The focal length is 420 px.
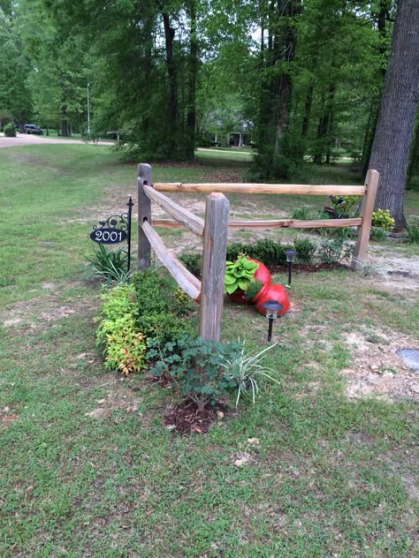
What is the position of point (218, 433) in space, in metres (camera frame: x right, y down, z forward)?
(0.05, 0.84, 2.29)

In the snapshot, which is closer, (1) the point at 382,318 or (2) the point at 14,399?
(2) the point at 14,399

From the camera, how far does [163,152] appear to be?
18438mm

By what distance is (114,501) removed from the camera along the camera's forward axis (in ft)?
6.18

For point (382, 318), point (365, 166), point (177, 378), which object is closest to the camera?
point (177, 378)

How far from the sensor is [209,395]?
2.44m

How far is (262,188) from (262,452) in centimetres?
276

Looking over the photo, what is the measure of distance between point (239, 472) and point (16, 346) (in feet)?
6.66

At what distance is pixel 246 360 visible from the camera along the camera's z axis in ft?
9.06

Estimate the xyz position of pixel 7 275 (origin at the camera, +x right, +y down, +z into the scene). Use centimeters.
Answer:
(-224, -4, 468)

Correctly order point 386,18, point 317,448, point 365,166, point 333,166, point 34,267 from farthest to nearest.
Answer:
point 333,166
point 365,166
point 386,18
point 34,267
point 317,448

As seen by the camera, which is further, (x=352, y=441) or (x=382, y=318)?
(x=382, y=318)

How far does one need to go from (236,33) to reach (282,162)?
165 inches

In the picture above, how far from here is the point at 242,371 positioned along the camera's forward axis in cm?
256

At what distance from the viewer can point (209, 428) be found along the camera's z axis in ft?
7.64

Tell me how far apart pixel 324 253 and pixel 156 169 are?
11.7 metres

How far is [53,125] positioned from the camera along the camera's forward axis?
52.0 meters

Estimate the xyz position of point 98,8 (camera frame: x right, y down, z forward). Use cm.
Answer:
(-385, -940, 1465)

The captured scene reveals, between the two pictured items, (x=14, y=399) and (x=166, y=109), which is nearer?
(x=14, y=399)

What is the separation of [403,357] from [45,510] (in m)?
2.55

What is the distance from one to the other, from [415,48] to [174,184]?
5.77 m

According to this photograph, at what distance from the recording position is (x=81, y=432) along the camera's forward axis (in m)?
2.30

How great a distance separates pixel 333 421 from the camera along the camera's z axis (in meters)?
2.41
